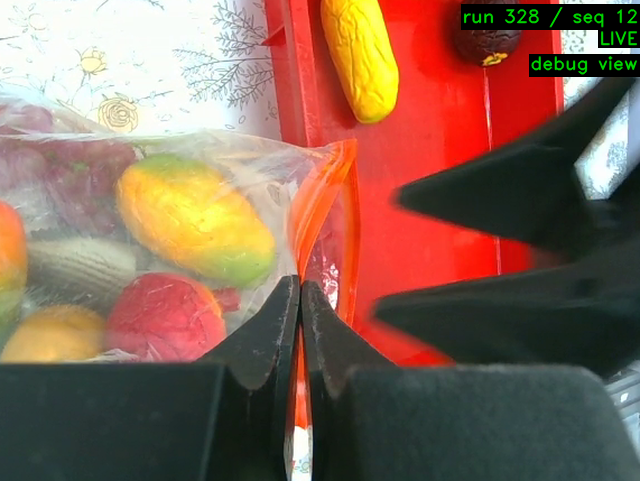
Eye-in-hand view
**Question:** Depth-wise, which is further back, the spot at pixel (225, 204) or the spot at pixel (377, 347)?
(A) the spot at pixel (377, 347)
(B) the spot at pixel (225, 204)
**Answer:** (A) the spot at pixel (377, 347)

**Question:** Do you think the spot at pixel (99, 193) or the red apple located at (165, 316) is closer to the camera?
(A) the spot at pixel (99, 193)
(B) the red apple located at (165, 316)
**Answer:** (B) the red apple located at (165, 316)

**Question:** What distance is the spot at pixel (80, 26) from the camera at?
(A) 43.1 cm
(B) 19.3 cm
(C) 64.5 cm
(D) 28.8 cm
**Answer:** (D) 28.8 cm

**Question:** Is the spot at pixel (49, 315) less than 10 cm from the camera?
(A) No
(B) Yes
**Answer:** (A) No

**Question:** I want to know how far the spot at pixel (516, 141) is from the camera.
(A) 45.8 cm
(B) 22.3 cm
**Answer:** (B) 22.3 cm

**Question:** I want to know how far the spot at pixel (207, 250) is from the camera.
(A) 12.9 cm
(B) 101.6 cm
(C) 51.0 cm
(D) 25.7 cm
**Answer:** (D) 25.7 cm

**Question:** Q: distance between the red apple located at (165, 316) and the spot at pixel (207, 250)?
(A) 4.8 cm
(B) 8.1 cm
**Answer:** (A) 4.8 cm

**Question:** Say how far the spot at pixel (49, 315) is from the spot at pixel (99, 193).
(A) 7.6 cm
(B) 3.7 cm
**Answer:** (A) 7.6 cm

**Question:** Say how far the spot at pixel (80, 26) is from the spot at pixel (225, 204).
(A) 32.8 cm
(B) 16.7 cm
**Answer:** (B) 16.7 cm

